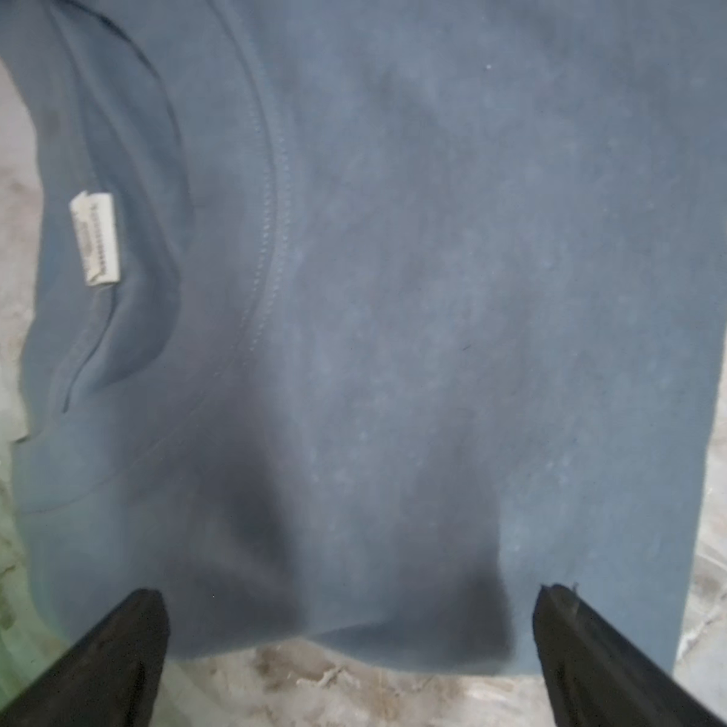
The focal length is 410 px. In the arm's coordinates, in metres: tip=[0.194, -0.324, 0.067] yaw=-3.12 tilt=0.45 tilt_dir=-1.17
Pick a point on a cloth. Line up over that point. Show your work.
Cloth: pixel (408, 314)
Spot straight below the gripper: (370, 550)
Offset right in the image ≈ 0.011 m
Offset up in the image ≈ 0.065 m
Image right, in the arm's axes = (cos(yaw), sin(yaw)) = (cos(-3.12), sin(-3.12)) = (-1.000, -0.022)
Image up, in the arm's axes = (-sin(yaw), cos(yaw)) = (0.022, -1.000)
Move = offset right × image right + offset up × image up = 0.011 × (-1.000, -0.022) + 0.065 × (0.022, -1.000) = (-0.010, -0.065) m
Goal = tip + move = (0.194, -0.324) + (-0.010, -0.065) = (0.184, -0.389) m
Distance to move = √((-0.010)² + (-0.065)²) = 0.066 m
Lined up to begin with (within 0.02 m)? 0.066 ≥ 0.02, so no
